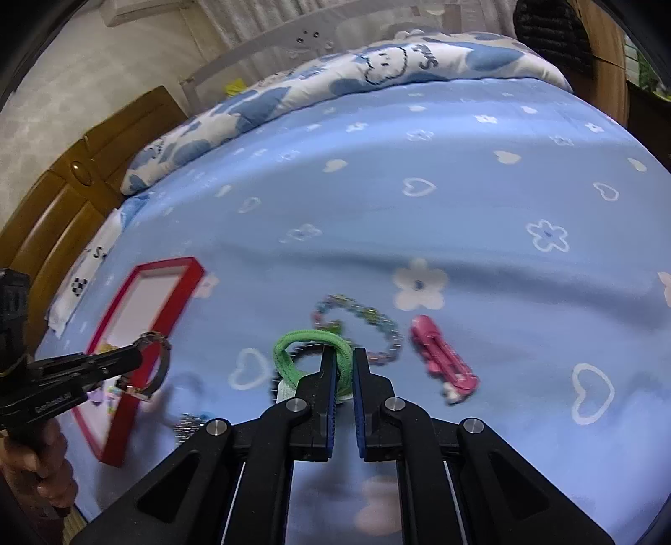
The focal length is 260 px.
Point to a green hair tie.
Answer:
(300, 342)

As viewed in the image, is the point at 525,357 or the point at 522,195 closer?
the point at 525,357

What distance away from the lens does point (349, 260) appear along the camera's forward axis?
230 mm

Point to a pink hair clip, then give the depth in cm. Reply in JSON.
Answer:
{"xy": [445, 363], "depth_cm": 14.2}

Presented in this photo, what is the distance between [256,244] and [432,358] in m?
0.239

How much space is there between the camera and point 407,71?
1.914 feet

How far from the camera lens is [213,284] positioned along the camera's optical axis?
28.5 cm

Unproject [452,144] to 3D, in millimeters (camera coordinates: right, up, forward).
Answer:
(163, 207, 307)

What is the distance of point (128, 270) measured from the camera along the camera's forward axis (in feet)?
1.512

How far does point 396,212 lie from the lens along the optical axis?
0.827ft

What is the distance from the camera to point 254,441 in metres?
0.062

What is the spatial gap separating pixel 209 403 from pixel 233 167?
0.551m

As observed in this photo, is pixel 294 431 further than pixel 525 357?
No

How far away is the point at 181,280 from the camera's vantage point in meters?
0.275

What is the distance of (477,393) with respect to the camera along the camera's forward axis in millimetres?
129

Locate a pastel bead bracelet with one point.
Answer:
(371, 319)

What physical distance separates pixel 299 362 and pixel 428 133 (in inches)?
15.10

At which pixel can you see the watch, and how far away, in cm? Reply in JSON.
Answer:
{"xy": [162, 365], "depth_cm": 14.9}

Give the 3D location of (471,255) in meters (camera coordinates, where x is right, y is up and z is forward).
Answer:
(0.106, 0.025, 0.188)

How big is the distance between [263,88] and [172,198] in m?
0.661

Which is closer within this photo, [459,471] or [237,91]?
[459,471]
